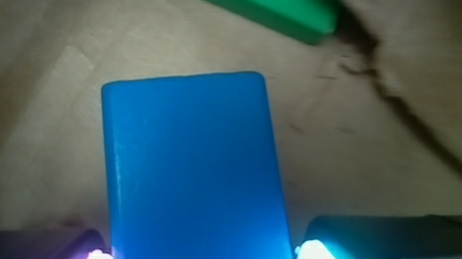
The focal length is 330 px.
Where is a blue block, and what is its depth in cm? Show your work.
Location: (201, 242)
Endpoints: (112, 233), (285, 216)
Size in the image = √((285 − 112)² + (233 − 216)²) = 174 px
Physical size ≈ 3.9 cm
Depth = focal length × physical size / size in the image = 330 × 3.9 / 174 = 7.4 cm
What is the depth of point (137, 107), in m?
0.08
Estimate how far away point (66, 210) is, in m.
0.10
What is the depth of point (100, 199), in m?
0.10
